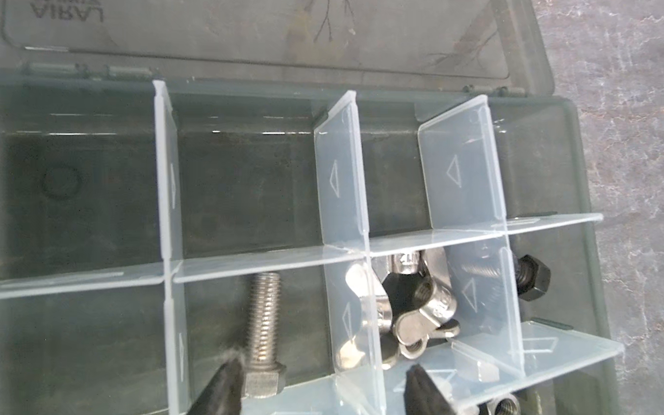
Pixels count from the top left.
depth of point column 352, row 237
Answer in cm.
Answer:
14.1
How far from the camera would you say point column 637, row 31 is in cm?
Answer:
30.8
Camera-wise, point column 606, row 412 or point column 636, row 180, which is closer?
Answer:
point column 606, row 412
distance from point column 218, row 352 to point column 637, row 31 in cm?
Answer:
43.2
